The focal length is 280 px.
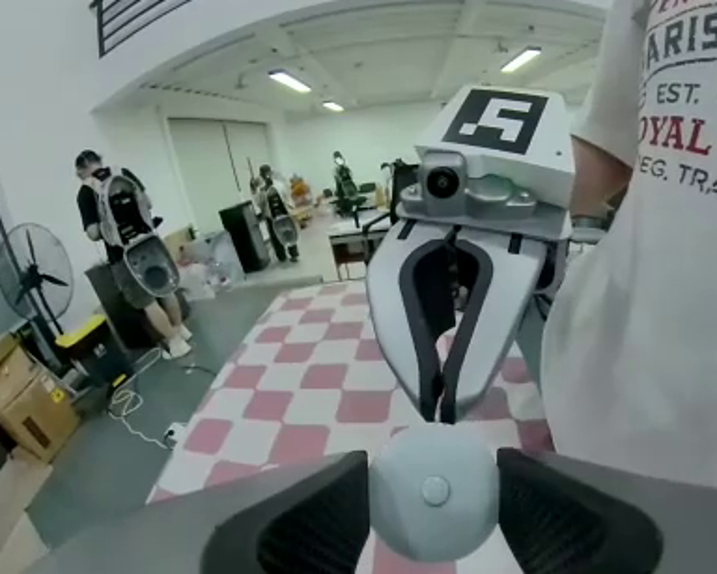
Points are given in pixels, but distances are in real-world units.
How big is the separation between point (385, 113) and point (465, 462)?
6720 mm

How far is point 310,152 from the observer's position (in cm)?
597.0

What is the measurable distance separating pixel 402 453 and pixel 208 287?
3.634 metres

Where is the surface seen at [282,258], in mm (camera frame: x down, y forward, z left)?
(-412, 4225, 1106)

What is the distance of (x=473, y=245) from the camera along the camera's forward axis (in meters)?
0.138

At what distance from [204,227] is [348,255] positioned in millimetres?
2697

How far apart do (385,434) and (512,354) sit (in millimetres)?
263

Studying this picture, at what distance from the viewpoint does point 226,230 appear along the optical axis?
4.071 m

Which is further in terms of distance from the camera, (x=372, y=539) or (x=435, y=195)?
(x=372, y=539)

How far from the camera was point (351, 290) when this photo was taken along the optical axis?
787 millimetres

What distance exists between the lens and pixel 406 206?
6.53 inches

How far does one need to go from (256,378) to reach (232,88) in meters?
5.177

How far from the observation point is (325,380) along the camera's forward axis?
1.610 feet

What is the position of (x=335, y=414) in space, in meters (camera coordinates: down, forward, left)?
(0.194, 0.416, 0.042)

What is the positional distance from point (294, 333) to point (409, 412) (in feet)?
1.156

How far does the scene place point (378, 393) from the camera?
17.06 inches

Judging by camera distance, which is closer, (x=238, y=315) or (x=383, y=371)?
(x=383, y=371)

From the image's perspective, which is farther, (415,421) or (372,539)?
(415,421)

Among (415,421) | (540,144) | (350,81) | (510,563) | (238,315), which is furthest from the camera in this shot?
(350,81)

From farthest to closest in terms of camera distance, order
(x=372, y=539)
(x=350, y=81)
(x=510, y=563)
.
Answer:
1. (x=350, y=81)
2. (x=372, y=539)
3. (x=510, y=563)

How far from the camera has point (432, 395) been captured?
3.98 inches

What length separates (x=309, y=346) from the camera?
0.593 m

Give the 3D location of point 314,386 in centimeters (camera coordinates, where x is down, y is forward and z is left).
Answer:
(17.1, 48.3, 8.1)
